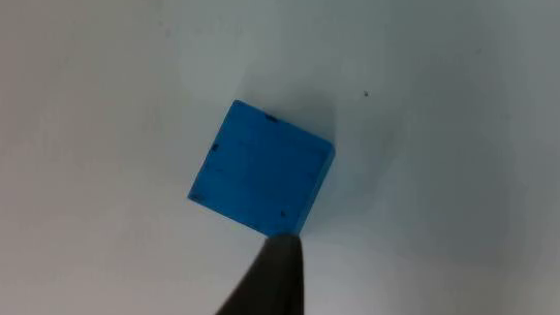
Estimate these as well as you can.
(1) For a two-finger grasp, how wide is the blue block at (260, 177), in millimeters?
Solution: 52mm
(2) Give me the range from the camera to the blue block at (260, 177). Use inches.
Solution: 11.0in
